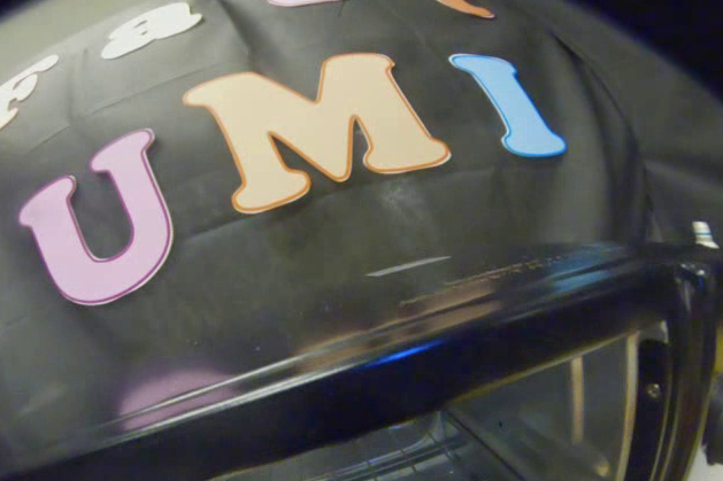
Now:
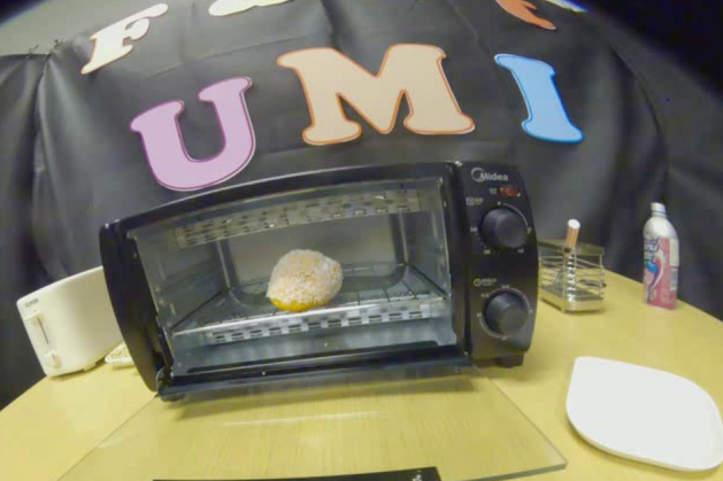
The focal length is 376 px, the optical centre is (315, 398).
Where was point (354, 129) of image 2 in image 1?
[300, 181]
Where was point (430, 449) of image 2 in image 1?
out of view
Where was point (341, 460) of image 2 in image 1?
out of view
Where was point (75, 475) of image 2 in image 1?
out of view
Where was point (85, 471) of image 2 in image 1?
out of view
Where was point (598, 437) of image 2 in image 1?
out of view
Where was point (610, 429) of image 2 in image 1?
out of view
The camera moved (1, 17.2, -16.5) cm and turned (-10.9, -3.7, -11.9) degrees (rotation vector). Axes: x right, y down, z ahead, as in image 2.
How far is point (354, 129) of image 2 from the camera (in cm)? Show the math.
Same point in image 1: (300, 181)
Lens distortion: too large to triangulate
Depth ≈ 54.0 cm
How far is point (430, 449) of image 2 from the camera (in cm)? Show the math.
Same point in image 1: out of view, so can't triangulate
Depth ≈ 23.9 cm
